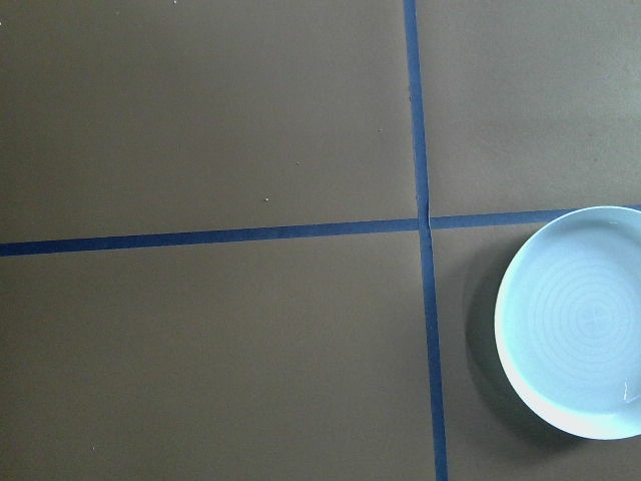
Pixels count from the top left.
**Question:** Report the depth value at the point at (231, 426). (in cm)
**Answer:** approx. 38.7cm

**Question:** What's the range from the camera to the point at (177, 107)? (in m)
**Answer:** approx. 0.397m

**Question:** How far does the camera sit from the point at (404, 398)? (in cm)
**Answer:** approx. 39.5cm

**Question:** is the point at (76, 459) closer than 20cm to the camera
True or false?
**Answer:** false

